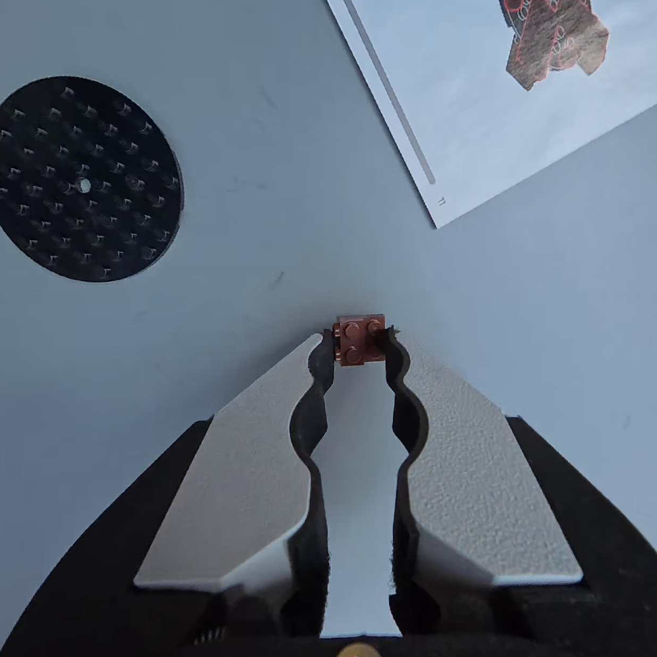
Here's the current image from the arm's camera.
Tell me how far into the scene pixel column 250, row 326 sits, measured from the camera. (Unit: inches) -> Approx. 6.6 inches.
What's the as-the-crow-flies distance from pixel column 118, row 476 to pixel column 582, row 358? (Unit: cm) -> Approx. 19.4 centimetres.
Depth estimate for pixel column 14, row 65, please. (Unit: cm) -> Approx. 15.8 centimetres.
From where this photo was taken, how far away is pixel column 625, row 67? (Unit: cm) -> Approx. 14.9 centimetres.
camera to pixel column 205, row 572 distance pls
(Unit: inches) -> Approx. 2.5 inches.
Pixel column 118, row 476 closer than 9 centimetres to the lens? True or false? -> False.
